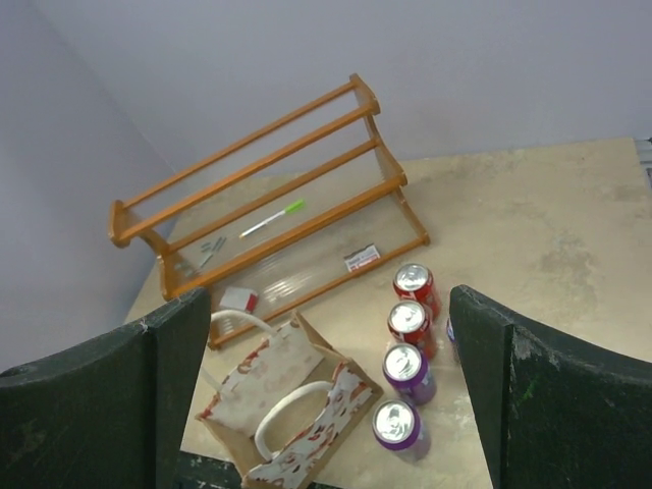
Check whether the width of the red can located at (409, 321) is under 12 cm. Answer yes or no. Yes.
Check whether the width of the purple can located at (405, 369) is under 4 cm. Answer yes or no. No.
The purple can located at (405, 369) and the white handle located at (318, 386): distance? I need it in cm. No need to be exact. 12
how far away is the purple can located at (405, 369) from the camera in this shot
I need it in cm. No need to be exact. 56
